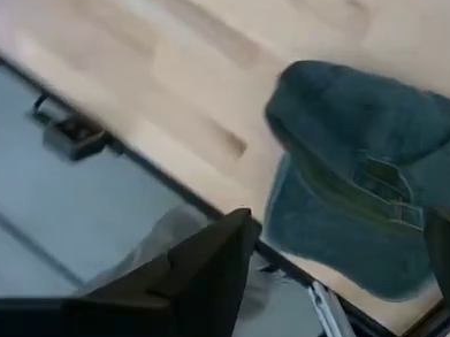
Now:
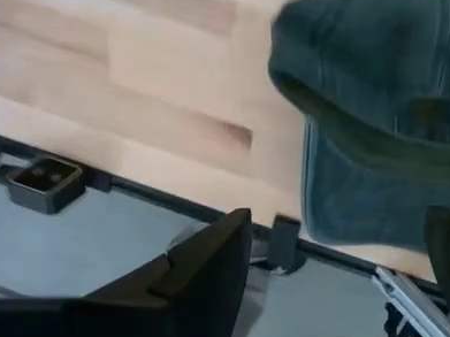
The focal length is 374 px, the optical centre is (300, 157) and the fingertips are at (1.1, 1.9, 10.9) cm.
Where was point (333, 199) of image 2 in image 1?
[290, 216]
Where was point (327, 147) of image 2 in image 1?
[295, 176]
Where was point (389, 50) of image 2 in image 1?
[359, 119]
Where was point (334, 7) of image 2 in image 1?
[326, 77]
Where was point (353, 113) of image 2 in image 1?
[321, 157]
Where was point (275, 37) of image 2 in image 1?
[277, 85]
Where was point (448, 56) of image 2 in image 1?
[399, 137]
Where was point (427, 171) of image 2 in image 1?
[369, 217]
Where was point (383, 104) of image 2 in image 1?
[347, 157]
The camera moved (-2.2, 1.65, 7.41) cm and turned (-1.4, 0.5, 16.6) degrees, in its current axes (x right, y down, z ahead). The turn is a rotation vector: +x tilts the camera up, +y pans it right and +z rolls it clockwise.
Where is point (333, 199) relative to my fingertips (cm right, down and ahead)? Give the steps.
In image 1: (290, 216)
Lens distortion: small
Corrected for the turn = (290, 216) rotated by (1.4, -0.5, -16.6) degrees = (303, 208)
Disparity in x = 303 - 333 = -30 px
Pixels from centre = 303 - 300 = 3 px
Depth = (focal length * move right - pixels from centre * move ahead) / disparity = (374 * (-2.2) - 3 * 7.41) / (-30) = (-822.8 - 22.23) / (-30) = -845.03 / (-30) = 28.2 cm
Right of the camera = (x - centre x) * depth / focal length = (333 - 300) * 28.2 / 374 = 2.5 cm
Down from the camera = (y - centre y) * depth / focal length = (199 - 157) * 28.2 / 374 = 3.2 cm
From the fingertips = (right, down, depth) - fingertips = (2.5, 3.2, 28.2) - (1.1, 1.9, 10.9) = (1.4, 1.3, 17.3) cm
If I closed now, would that point be between the fingertips? no
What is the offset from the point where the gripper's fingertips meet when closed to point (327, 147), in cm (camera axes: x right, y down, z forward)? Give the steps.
In image 1: (295, 176)
Lens distortion: small
Corrected for the turn = (295, 176) rotated by (1.4, -0.5, -16.6) degrees = (296, 168)
Disparity in x = 296 - 327 = -31 px
Pixels from centre = 296 - 300 = -4 px
Depth = (focal length * move right - pixels from centre * move ahead) / disparity = (374 * (-2.2) - (-4) * 7.41) / (-31) = (-822.8 - (-29.64)) / (-31) = -793.16 / (-31) = 25.6 cm
Right of the camera = (x - centre x) * depth / focal length = (327 - 300) * 25.6 / 374 = 1.8 cm
Down from the camera = (y - centre y) * depth / focal length = (147 - 157) * 25.6 / 374 = -0.7 cm
From the fingertips = (right, down, depth) - fingertips = (1.8, -0.7, 25.6) - (1.1, 1.9, 10.9) = (0.7, -2.6, 14.7) cm
If I closed now, would that point be between the fingertips? no
